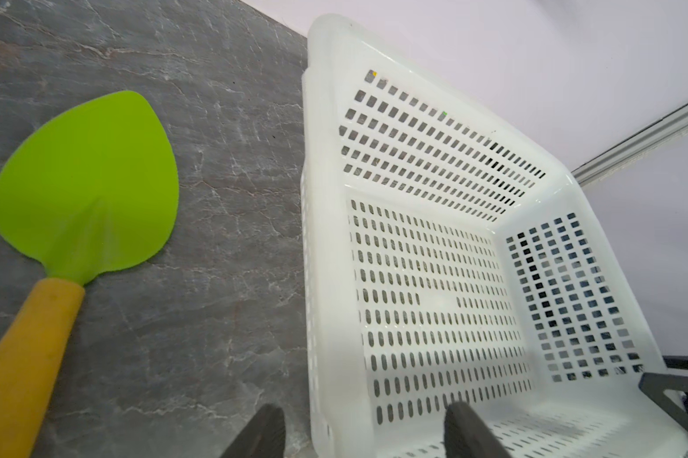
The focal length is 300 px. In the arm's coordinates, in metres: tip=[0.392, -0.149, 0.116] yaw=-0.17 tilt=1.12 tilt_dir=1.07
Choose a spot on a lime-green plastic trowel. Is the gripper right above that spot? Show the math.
Lime-green plastic trowel: pixel (86, 188)
Going straight down, the gripper lands at: (359, 417)
Offset right in the image ≈ -0.113 m
Offset up in the image ≈ 0.103 m
Image right, in the arm's axes = (cos(yaw), sin(yaw)) = (cos(-0.17), sin(-0.17)) = (0.986, -0.169)
Image up, in the arm's axes = (-sin(yaw), cos(yaw)) = (0.169, 0.986)
Move = offset right × image right + offset up × image up = -0.113 × (0.986, -0.169) + 0.103 × (0.169, 0.986) = (-0.094, 0.121) m
New position = tip + move = (0.392, -0.149) + (-0.094, 0.121) = (0.298, -0.028) m
Length of the move = √((-0.094)² + 0.121²) = 0.153 m
Lined up (within 0.02 m)? 0.153 ≥ 0.02, so no
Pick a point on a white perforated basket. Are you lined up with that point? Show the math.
White perforated basket: pixel (470, 298)
Going straight down, the gripper lands at: (359, 417)
Offset right in the image ≈ 0.197 m
Offset up in the image ≈ 0.113 m
Image right, in the arm's axes = (cos(yaw), sin(yaw)) = (cos(-0.17), sin(-0.17)) = (0.986, -0.169)
Image up, in the arm's axes = (-sin(yaw), cos(yaw)) = (0.169, 0.986)
Move = offset right × image right + offset up × image up = 0.197 × (0.986, -0.169) + 0.113 × (0.169, 0.986) = (0.213, 0.078) m
New position = tip + move = (0.392, -0.149) + (0.213, 0.078) = (0.605, -0.071) m
Length of the move = √(0.213² + 0.078²) = 0.227 m
Lined up (within 0.02 m)? 0.227 ≥ 0.02, so no
